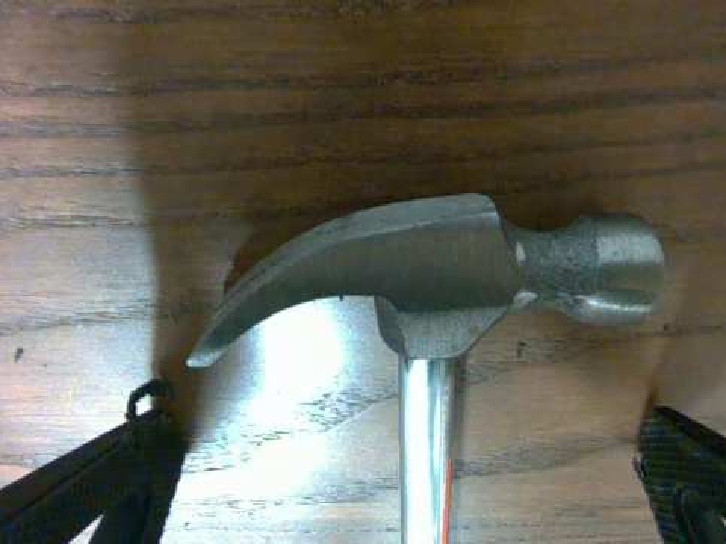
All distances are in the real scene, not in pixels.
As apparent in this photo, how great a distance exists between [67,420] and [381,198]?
78mm

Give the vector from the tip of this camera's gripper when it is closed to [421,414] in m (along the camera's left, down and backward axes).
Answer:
(-0.003, -0.009, 0.006)

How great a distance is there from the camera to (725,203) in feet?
0.236

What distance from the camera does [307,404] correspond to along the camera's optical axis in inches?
3.76

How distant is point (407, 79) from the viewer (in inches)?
2.69

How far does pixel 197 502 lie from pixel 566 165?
0.334 feet

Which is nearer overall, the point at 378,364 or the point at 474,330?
the point at 474,330

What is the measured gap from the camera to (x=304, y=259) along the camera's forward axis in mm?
68

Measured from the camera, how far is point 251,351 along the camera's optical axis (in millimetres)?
91

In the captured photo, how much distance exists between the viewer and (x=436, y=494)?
0.097 meters

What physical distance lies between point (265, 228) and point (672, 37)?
0.065 meters

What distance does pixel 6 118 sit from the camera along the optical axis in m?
0.075

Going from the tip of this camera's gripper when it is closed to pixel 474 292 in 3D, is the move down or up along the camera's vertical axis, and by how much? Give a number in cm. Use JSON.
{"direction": "up", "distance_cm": 3.2}

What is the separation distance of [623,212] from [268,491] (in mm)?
90

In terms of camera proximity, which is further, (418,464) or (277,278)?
(418,464)

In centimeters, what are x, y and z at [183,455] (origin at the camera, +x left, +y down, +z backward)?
(3.6, 3.7, -10.1)

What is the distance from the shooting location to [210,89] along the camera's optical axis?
0.071 m

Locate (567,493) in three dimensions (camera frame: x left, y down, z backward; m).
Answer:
(-0.044, 0.048, -0.102)

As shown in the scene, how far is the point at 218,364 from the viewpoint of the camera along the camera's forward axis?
9.3 centimetres

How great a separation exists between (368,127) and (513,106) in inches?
0.83

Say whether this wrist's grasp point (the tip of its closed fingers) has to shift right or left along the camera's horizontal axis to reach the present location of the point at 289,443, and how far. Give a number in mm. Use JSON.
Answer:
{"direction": "left", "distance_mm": 23}

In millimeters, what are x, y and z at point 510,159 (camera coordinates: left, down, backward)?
(-22, -17, -72)

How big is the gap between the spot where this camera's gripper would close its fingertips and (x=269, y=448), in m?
0.028

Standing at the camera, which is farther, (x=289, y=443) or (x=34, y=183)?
(x=289, y=443)

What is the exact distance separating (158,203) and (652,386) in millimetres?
93
